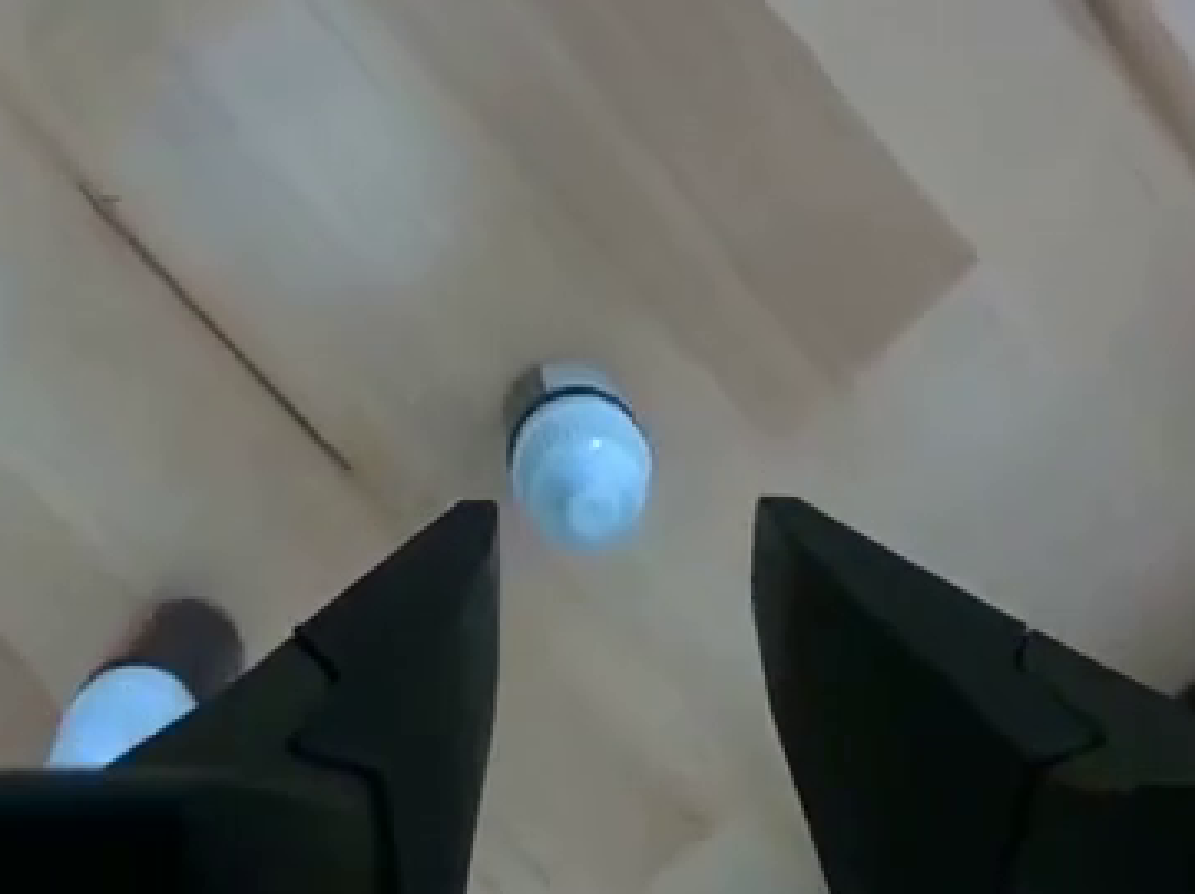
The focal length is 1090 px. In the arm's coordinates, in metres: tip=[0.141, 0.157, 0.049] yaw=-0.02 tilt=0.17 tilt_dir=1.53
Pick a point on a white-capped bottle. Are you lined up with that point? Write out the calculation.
White-capped bottle: at (577, 455)
Spot straight below the gripper: (633, 488)
Error right in the image ≈ -0.007 m
Error up in the image ≈ 0.004 m
Image right, in the arm's axes = (cos(yaw), sin(yaw)) = (cos(-0.02), sin(-0.02)) = (1.000, -0.020)
Image up, in the arm's axes = (-sin(yaw), cos(yaw)) = (0.020, 1.000)
Move = error right × image right + error up × image up = -0.007 × (1.000, -0.020) + 0.004 × (0.020, 1.000) = (-0.007, 0.004) m
Goal = tip + move = (0.141, 0.157) + (-0.007, 0.004) = (0.134, 0.161) m
Distance to move = √((-0.007)² + 0.004²) = 0.008 m
Lined up (within 0.02 m)? 0.008 < 0.02, so yes
